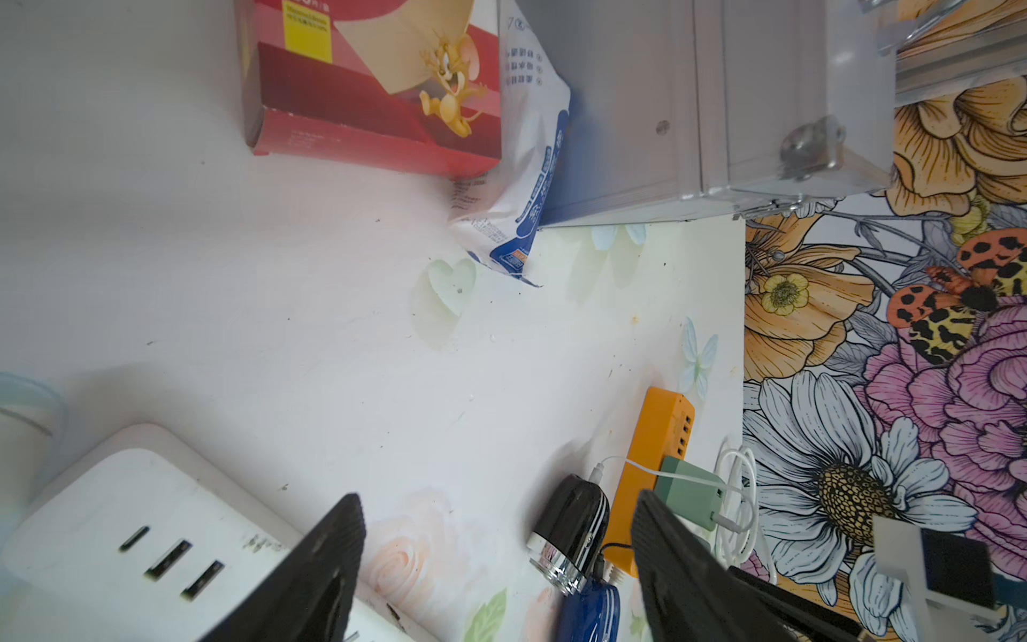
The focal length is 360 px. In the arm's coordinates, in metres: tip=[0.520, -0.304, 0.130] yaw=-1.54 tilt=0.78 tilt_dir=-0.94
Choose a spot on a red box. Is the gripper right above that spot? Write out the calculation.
Red box: pixel (367, 93)
Where the gripper would land: (359, 403)
Gap right in the image ≈ -0.007 m (as if seen from straight overhead; perspective puts the point's pixel right of the landing spot)
Gap up in the image ≈ 0.126 m
Image right, in the arm's axes = (cos(yaw), sin(yaw)) = (cos(-1.54), sin(-1.54)) = (0.031, -1.000)
Image up, in the arm's axes = (-sin(yaw), cos(yaw)) = (1.000, 0.031)
Move = gap right · image right + gap up · image up = -0.007 · (0.031, -1.000) + 0.126 · (1.000, 0.031) = (0.126, 0.011) m
Target = tip + move = (0.520, -0.304) + (0.126, 0.011) = (0.646, -0.293) m
Distance to move = √(0.126² + 0.011²) = 0.126 m
Lined up (within 0.02 m)? 0.126 ≥ 0.02, so no
